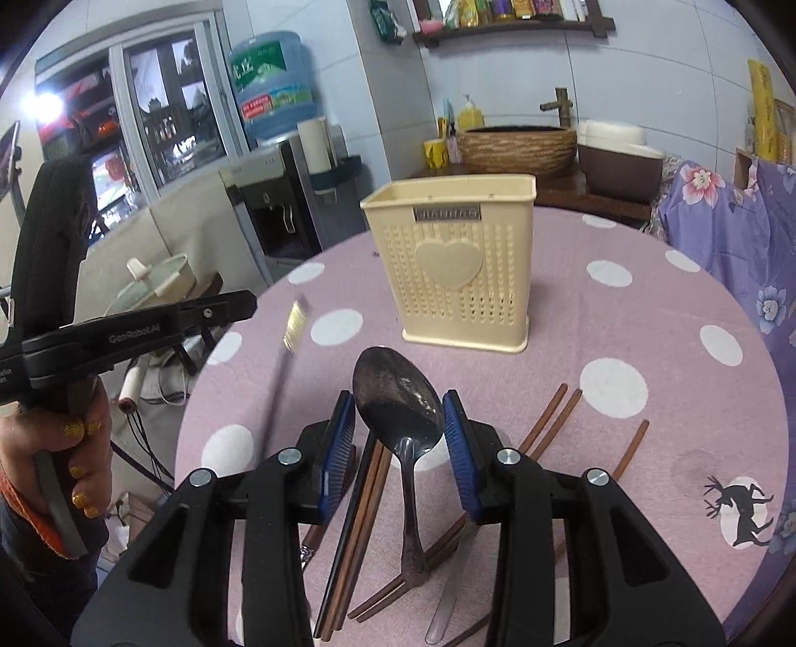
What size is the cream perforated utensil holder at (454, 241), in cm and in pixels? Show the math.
True size ~ 16.8 cm
Edges: (439, 344), (450, 176)
Size in the image = sqrt((450 - 439)**2 + (344 - 176)**2) = 168 px
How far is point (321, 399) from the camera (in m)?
0.291
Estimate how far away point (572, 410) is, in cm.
21.9
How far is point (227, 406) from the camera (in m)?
0.305
